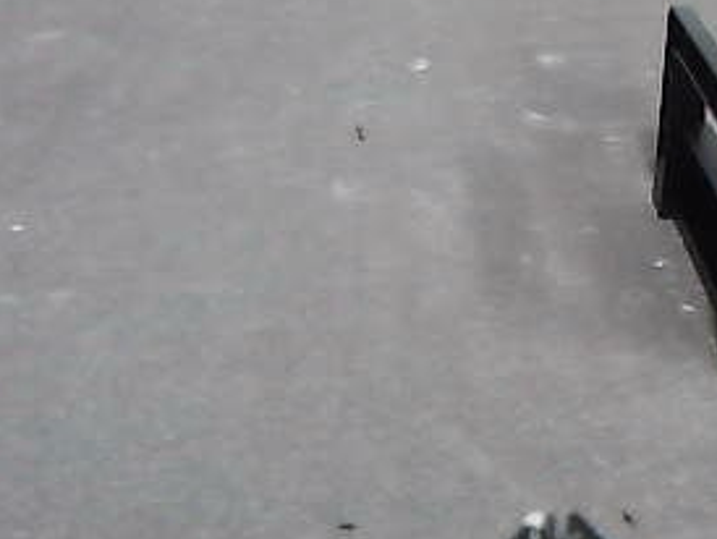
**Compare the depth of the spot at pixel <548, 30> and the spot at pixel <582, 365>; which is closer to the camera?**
the spot at pixel <582, 365>

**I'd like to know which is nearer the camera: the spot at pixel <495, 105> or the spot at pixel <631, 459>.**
the spot at pixel <631, 459>

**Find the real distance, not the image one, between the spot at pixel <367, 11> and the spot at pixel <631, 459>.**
15.1 inches

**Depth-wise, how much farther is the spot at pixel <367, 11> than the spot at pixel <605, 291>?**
10.0 inches

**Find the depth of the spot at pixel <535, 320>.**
14.9 inches

